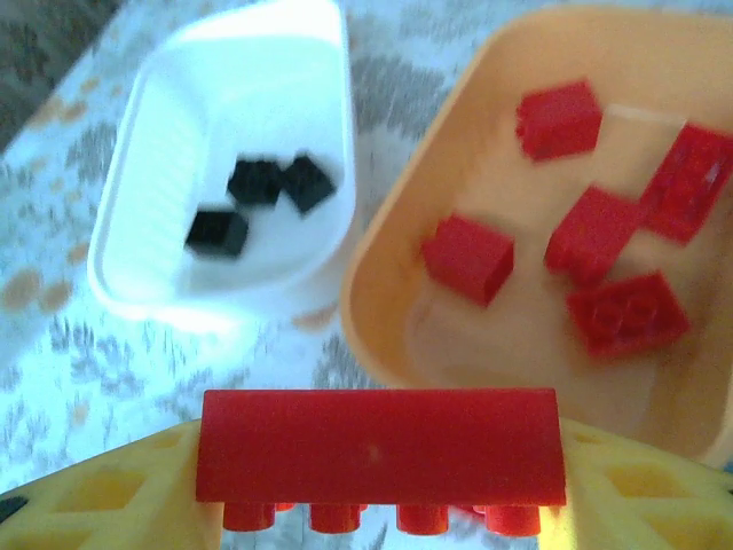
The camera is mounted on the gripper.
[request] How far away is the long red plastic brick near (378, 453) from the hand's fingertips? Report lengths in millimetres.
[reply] 22 millimetres
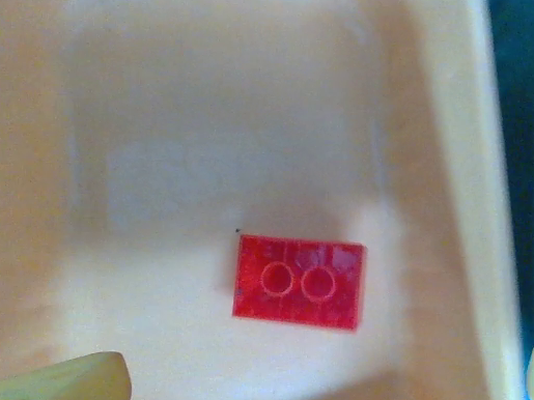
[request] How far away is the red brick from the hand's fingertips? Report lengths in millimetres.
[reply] 57 millimetres
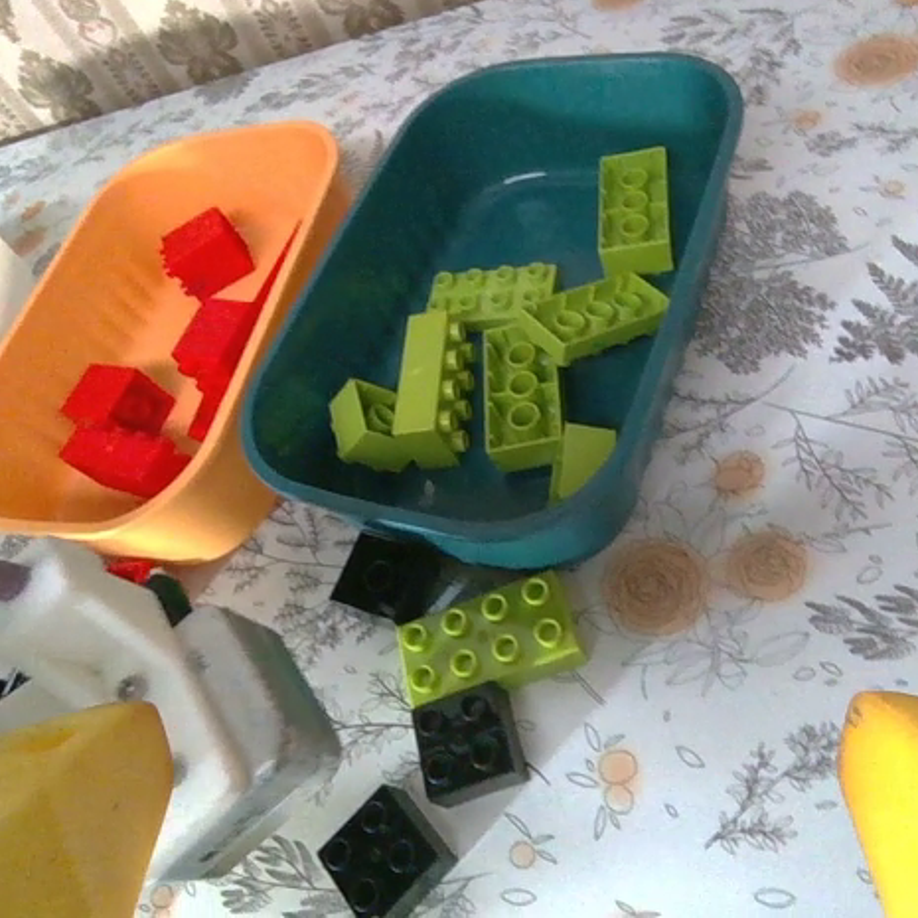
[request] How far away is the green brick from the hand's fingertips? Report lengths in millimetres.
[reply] 188 millimetres
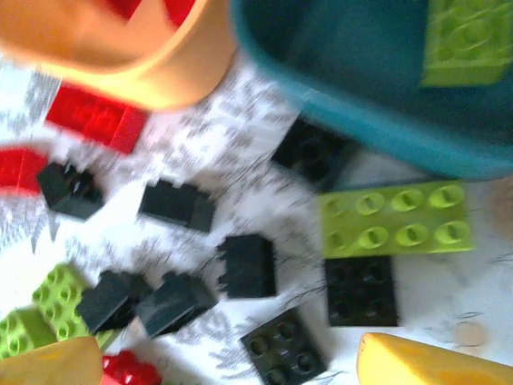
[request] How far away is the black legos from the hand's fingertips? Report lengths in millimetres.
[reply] 76 millimetres
